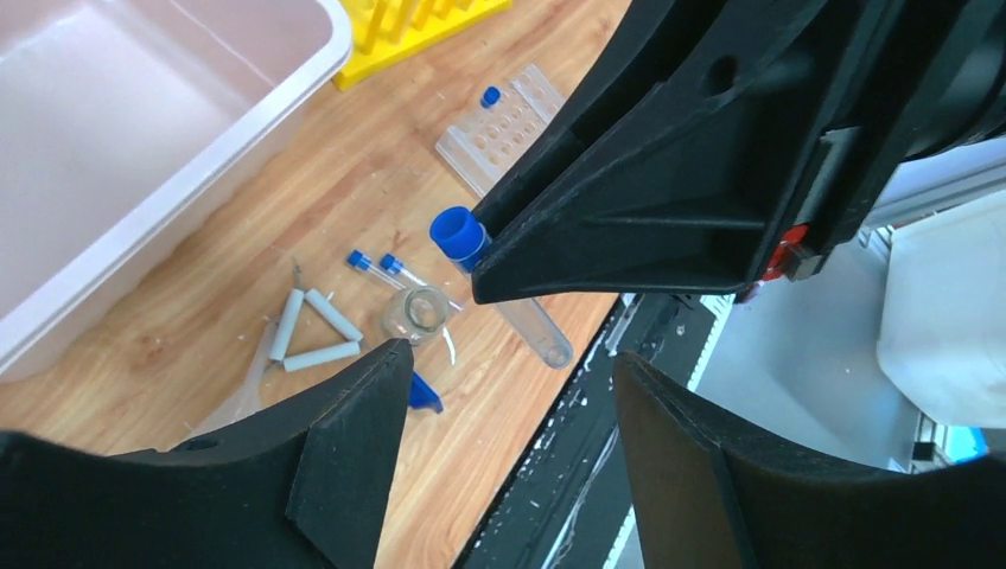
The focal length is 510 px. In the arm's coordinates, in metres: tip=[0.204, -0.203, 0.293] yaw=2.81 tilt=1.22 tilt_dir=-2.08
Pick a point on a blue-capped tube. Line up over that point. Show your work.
Blue-capped tube: at (459, 236)
Where the gripper would land: (352, 411)
Offset right in the picture ≈ -0.023 m, ignoring height (the point only appears right of the landing spot because of the viewpoint)
Offset up in the picture ≈ 0.026 m
Picture right, in the arm's axes = (cos(yaw), sin(yaw)) = (cos(2.81), sin(2.81)) = (-0.946, 0.326)
Picture up, in the arm's axes = (-sin(yaw), cos(yaw)) = (-0.326, -0.946)
Move = offset right * picture right + offset up * picture up = -0.023 * (-0.946, 0.326) + 0.026 * (-0.326, -0.946) = (0.013, -0.032) m
New position = tip + move = (0.204, -0.203) + (0.013, -0.032) = (0.217, -0.235) m
Distance to move = sqrt(0.013^2 + (-0.032)^2) = 0.035 m
Lined up to begin with (within 0.02 m)? 0.035 >= 0.02, so no
